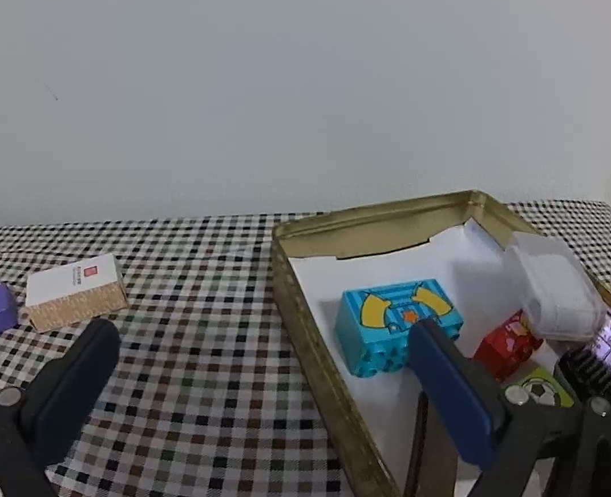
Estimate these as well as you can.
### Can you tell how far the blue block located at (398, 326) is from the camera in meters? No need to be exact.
0.17 m

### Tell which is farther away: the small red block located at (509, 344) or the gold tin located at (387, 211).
The gold tin

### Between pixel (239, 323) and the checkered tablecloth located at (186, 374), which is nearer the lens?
The checkered tablecloth located at (186, 374)

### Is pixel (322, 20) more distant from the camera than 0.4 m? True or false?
False

